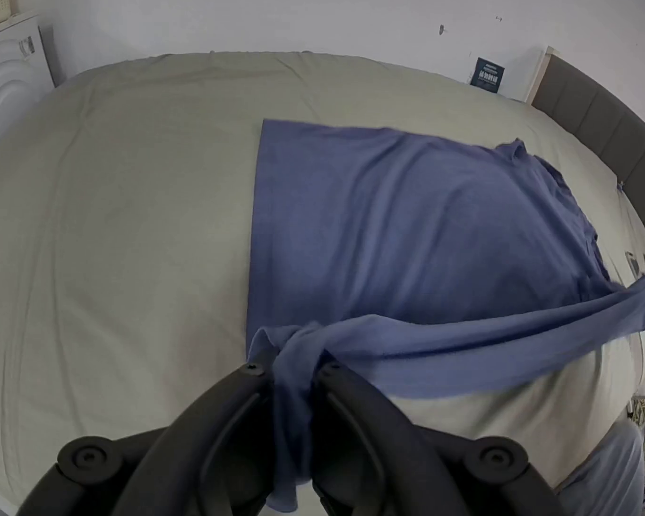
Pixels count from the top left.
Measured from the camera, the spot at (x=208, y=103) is 0.40 m away.
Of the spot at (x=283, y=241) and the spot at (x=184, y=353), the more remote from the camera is the spot at (x=283, y=241).
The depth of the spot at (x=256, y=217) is 0.26 m.
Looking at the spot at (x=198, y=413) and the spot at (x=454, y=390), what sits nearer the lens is the spot at (x=198, y=413).
